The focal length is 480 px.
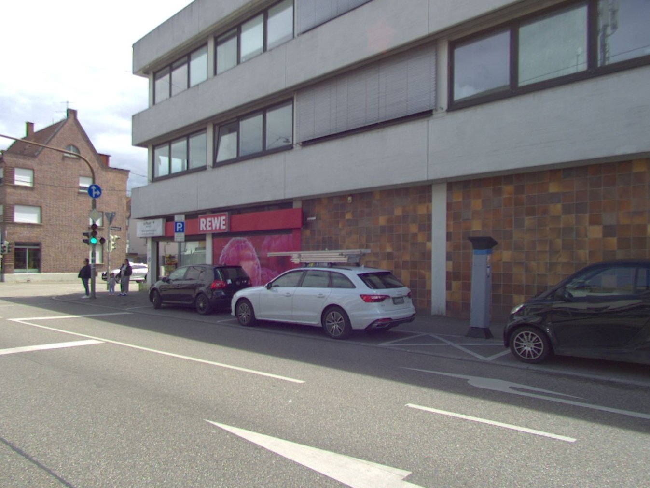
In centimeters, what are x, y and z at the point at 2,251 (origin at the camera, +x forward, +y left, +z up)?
(3425, 2454, -56)

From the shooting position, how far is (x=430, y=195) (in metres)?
13.2

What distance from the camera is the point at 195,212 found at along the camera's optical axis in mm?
20635

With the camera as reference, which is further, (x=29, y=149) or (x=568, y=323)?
(x=29, y=149)

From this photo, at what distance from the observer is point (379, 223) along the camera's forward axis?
560 inches

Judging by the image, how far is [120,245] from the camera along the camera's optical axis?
43.4 metres

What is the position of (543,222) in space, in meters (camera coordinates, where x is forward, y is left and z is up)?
(11.38, -4.83, 0.46)

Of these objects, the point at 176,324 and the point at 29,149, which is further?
the point at 29,149

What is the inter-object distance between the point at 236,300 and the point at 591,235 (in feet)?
26.0

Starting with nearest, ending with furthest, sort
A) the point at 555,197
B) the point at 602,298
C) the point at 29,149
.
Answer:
the point at 602,298 < the point at 555,197 < the point at 29,149

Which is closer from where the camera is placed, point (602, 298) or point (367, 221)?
point (602, 298)

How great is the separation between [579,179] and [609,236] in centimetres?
131

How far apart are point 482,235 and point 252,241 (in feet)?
32.8

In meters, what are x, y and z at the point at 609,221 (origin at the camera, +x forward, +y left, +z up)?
(10.56, -5.75, 0.43)

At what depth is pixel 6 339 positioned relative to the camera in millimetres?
8610

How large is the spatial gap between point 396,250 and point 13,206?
34.8m

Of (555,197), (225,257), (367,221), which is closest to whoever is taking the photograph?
(555,197)

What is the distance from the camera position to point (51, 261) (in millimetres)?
38191

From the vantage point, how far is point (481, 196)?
12.3 metres

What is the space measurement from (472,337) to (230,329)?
5156 mm

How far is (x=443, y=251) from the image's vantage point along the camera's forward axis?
12.9 meters

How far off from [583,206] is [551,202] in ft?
2.03

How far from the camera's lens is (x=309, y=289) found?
1030 cm
